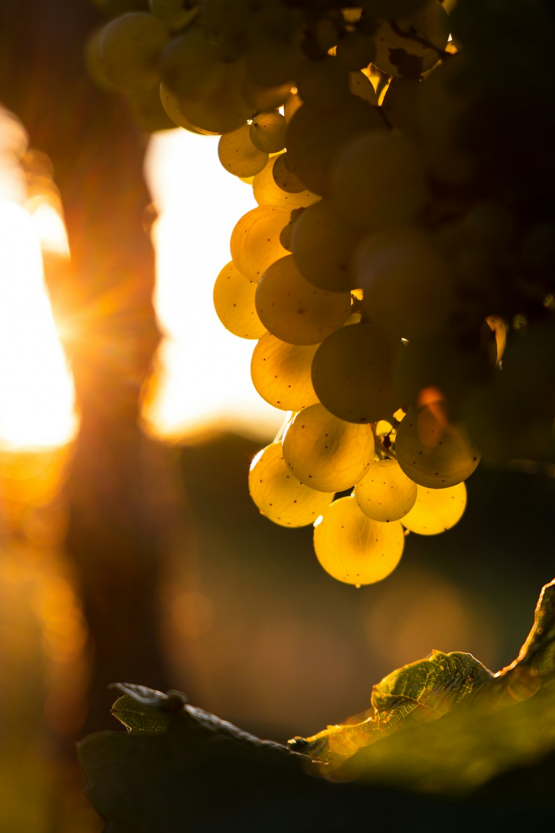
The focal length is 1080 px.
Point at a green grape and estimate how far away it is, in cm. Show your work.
Position in the image: (404, 283)
Opposite edges: (374, 234), (434, 335)
Apparent size = sqrt((434 - 374)^2 + (335 - 234)^2) = 117 px
Physical size: about 1.5 cm
Distance from the camera = focal length * physical size / apparent size = 1080 * 1.5 / 117 = 13.8 cm
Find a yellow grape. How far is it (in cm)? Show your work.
Position in the image: (327, 450)
Opposite edges: (284, 432), (368, 466)
Apparent size = sqrt((368 - 284)^2 + (466 - 432)^2) = 91 px
Physical size: about 1.5 cm
Distance from the camera = focal length * physical size / apparent size = 1080 * 1.5 / 91 = 17.8 cm
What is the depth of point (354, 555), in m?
0.197
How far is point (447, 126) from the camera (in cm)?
13.6
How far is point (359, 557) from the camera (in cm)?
19.7
